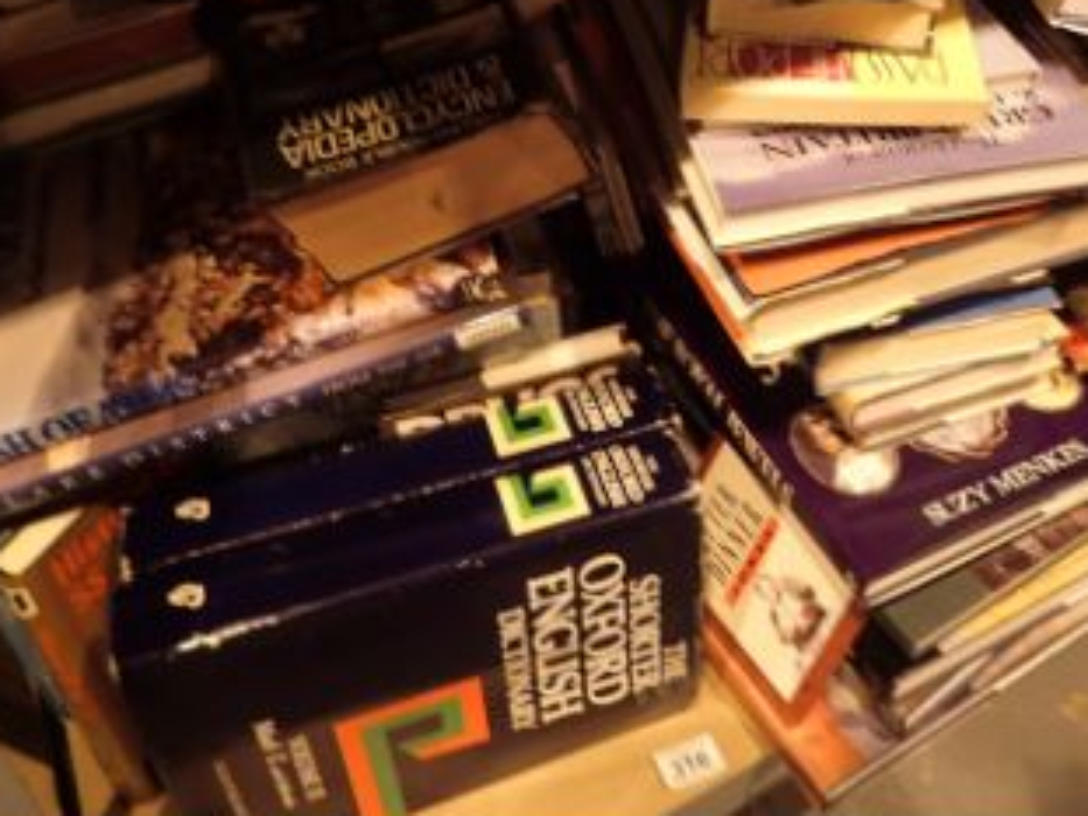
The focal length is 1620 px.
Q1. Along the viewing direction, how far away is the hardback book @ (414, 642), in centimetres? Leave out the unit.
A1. 80.1

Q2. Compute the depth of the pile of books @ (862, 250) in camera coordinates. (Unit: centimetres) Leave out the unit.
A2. 79.5

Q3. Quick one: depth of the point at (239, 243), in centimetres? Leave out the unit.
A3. 80.3

